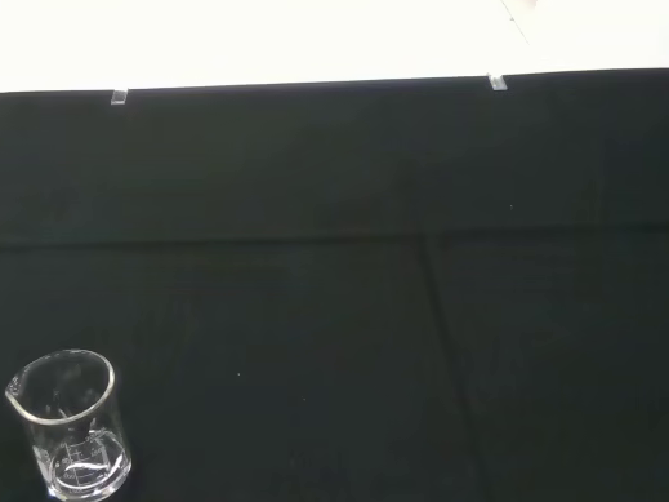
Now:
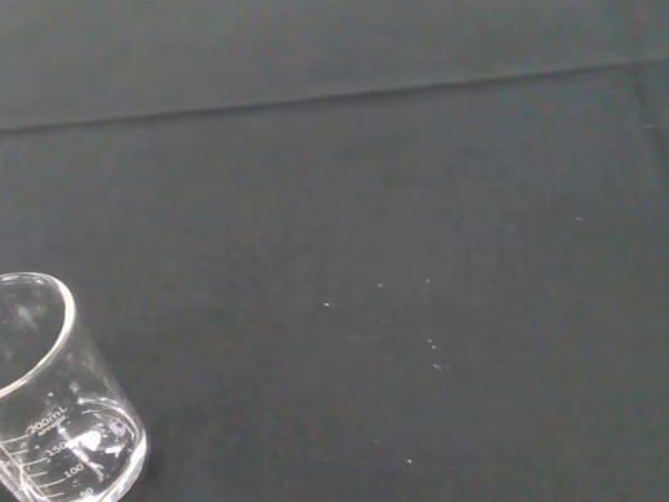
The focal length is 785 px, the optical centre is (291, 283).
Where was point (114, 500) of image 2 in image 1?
[111, 491]
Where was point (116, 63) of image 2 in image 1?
[72, 198]
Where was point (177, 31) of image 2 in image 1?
[116, 177]
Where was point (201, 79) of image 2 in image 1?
[139, 216]
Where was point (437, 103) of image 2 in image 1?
[302, 249]
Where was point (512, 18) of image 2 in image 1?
[348, 194]
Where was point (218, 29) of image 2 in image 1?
[148, 178]
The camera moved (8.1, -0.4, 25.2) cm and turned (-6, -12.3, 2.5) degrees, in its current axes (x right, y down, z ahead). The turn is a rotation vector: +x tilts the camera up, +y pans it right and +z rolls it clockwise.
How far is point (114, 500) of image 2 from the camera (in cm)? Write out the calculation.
Same point in image 1: (111, 491)
Lens distortion: small
Without the rotation = (111, 491) rotated by (6, 12.3, -2.5) degrees = (292, 405)
Parallax in x = 292 - 114 = 178 px
Pixels from centre = 292 - 291 = 1 px
Depth = (focal length * move right - pixels from centre * move ahead) / parallax = (785 * 8.1 - 1 * 25.2) / 178 = (6358.5 - 25.2) / 178 = 6333.3 / 178 = 35.6 cm
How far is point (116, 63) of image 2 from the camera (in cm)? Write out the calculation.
Same point in image 1: (72, 198)
Lens distortion: small
Without the rotation = (72, 198) rotated by (6, 12.3, -2.5) degrees = (239, 124)
Parallax in x = 239 - 116 = 123 px
Pixels from centre = 239 - 291 = -52 px
Depth = (focal length * move right - pixels from centre * move ahead) / parallax = (785 * 8.1 - (-52) * 25.2) / 123 = (6358.5 - (-1310.4)) / 123 = 7668.9 / 123 = 62.3 cm
